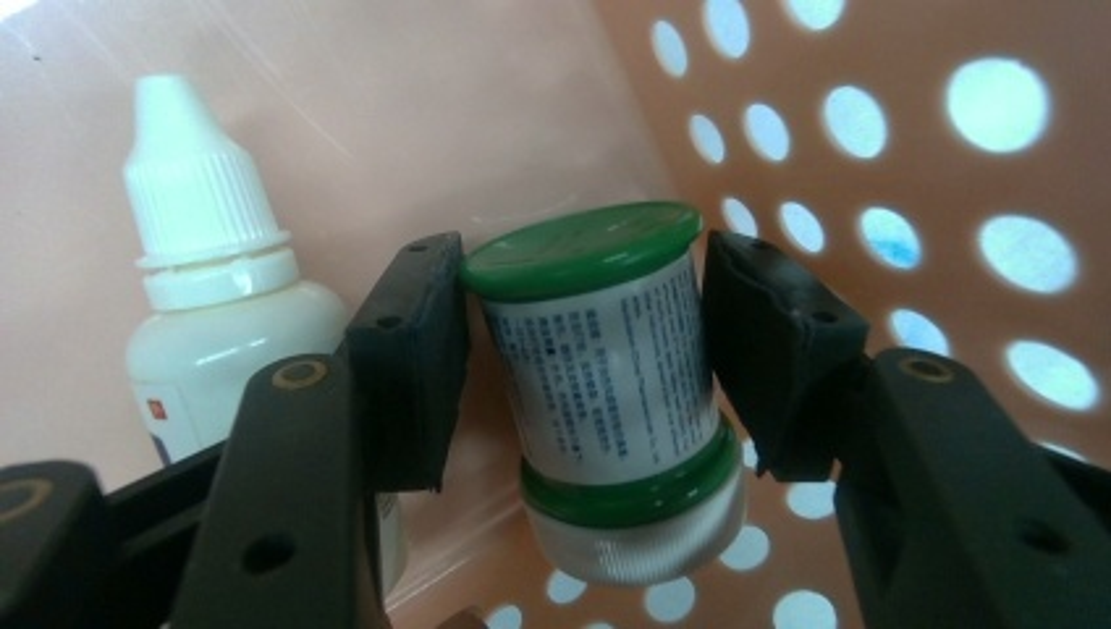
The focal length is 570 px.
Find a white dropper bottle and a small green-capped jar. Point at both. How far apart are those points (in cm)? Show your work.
White dropper bottle: at (210, 286), depth ≈ 7.6 cm
Small green-capped jar: at (603, 394), depth ≈ 8.0 cm
Gap across the image ≈ 5.5 cm
Depth gap = 8.0 - 7.6 = 0.4 cm
Distance = sqrt(gap across the image^2 + depth gap^2) = sqrt(5.5^2 + 0.4^2) = 5.5 cm
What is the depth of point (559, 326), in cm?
7.8
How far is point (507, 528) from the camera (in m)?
0.124
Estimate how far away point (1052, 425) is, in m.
0.063
